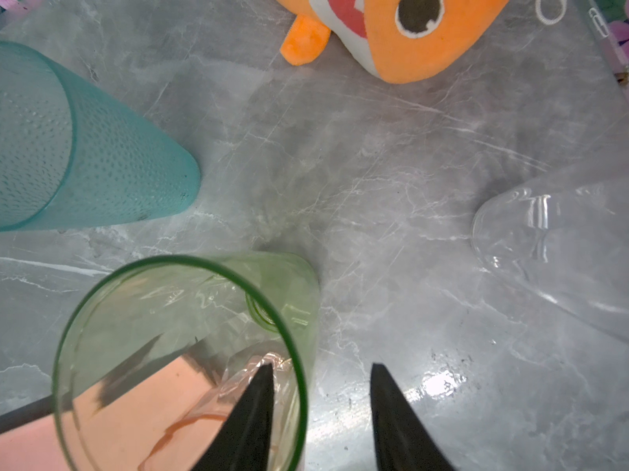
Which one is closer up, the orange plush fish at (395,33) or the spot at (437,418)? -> The orange plush fish at (395,33) sits closer.
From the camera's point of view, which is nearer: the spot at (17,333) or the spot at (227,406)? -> I'd say the spot at (227,406).
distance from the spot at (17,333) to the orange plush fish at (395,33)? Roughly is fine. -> I'd say 0.39 metres.
